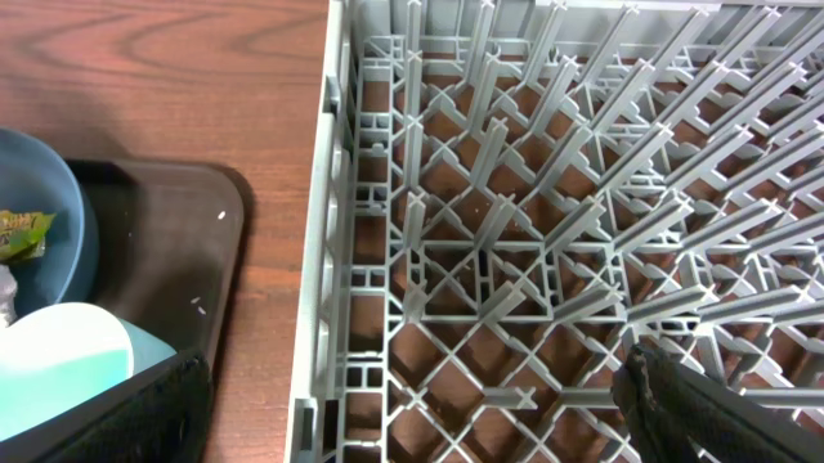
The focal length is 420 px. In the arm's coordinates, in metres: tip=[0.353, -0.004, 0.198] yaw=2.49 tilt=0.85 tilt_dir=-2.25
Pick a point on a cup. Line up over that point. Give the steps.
Cup: at (72, 351)
Going straight down, the gripper lands at: (400, 403)
Offset right in the picture: about -0.182 m
Offset up in the picture: about 0.024 m
Picture right, in the arm's axes = (cos(yaw), sin(yaw)) = (cos(2.49), sin(2.49)) = (-0.795, 0.606)
Picture up, in the arm's axes = (-sin(yaw), cos(yaw)) = (-0.606, -0.795)
Move = offset right * picture right + offset up * picture up = -0.182 * (-0.795, 0.606) + 0.024 * (-0.606, -0.795) = (0.130, -0.129) m
New position = tip + move = (0.353, -0.004) + (0.130, -0.129) = (0.483, -0.133) m
Length of the move = sqrt(0.130^2 + (-0.129)^2) = 0.183 m
Lined up to begin with (within 0.02 m)? 0.183 >= 0.02, so no
